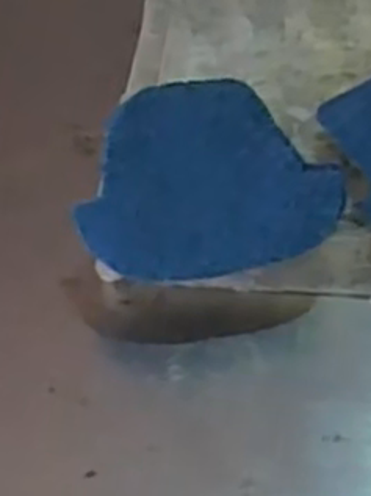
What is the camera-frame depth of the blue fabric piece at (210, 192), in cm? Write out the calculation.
Opposite edges: (77, 205), (344, 205)
Real span across the view: about 13.7 cm
Apparent span = 344 - 77 = 267 px
Focal length: about 1000 px
Distance = focal length * real span / apparent span = 1000 * 13.7 / 267 = 51.3 cm
